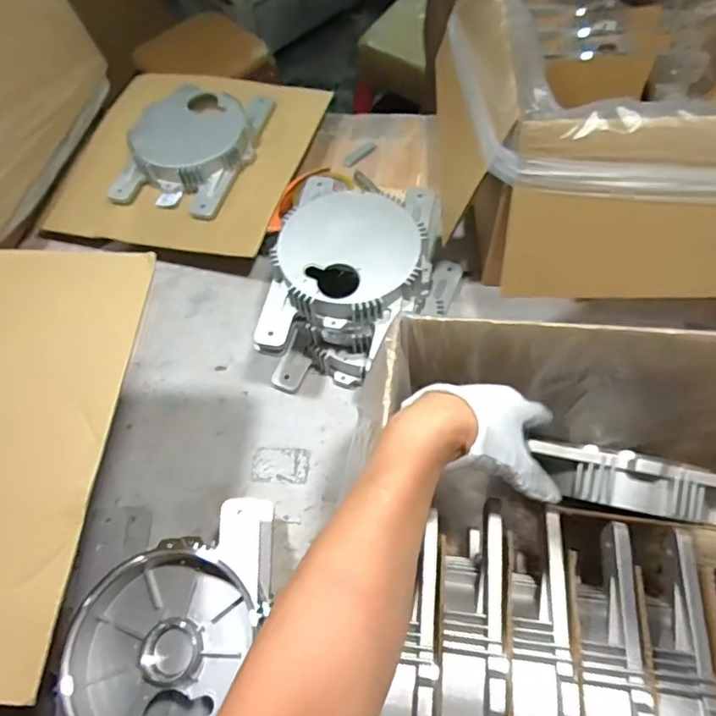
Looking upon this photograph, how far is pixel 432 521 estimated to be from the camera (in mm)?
430

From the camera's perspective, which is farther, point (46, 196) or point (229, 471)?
point (46, 196)

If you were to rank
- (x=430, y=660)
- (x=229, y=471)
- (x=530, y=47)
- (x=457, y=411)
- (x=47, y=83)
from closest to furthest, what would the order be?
(x=457, y=411)
(x=430, y=660)
(x=530, y=47)
(x=229, y=471)
(x=47, y=83)

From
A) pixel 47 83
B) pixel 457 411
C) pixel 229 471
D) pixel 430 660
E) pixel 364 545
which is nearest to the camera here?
pixel 364 545

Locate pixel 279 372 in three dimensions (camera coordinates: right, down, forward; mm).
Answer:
(-105, 20, 726)

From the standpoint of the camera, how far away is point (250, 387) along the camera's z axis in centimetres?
73.8

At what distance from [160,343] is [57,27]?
54.3 cm

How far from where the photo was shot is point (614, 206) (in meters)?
0.628

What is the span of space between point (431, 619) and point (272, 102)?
33.03 inches

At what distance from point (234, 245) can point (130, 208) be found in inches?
8.45

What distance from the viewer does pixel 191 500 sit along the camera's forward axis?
650mm

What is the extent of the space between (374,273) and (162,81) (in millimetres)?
606

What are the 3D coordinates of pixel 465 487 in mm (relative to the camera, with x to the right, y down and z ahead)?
(120, 143, 602)

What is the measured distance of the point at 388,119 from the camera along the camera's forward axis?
3.245ft

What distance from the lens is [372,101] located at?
154.9 cm

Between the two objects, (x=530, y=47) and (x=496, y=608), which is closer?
(x=496, y=608)

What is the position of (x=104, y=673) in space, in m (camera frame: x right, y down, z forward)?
(-0.251, 0.312, 0.537)

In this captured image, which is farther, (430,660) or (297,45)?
(297,45)

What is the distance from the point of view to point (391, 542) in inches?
12.34

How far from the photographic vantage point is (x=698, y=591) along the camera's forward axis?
404mm

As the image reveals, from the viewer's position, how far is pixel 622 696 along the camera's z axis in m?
0.376

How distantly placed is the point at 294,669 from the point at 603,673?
24.6cm

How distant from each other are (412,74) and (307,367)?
1.141 meters
